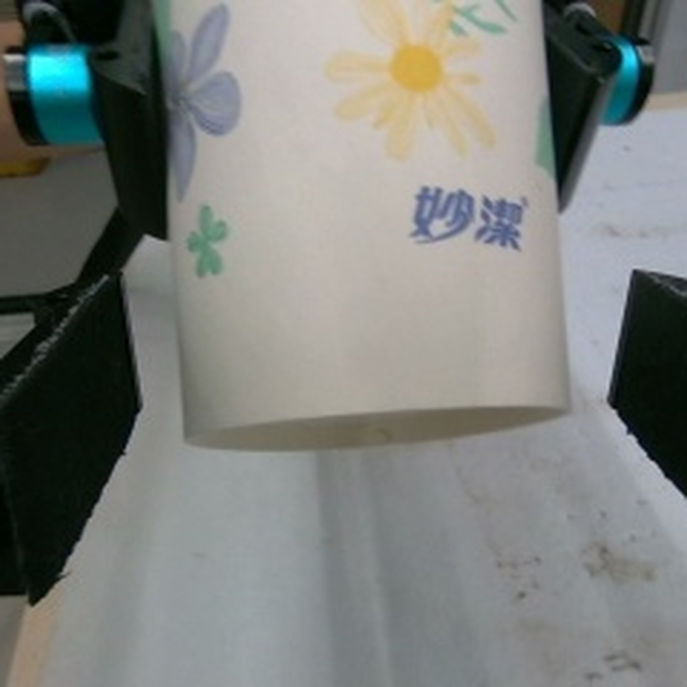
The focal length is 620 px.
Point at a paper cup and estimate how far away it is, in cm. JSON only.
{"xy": [364, 207], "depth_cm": 8.0}
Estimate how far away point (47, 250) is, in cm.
187.2
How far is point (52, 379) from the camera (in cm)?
7.9
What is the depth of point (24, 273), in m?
1.76
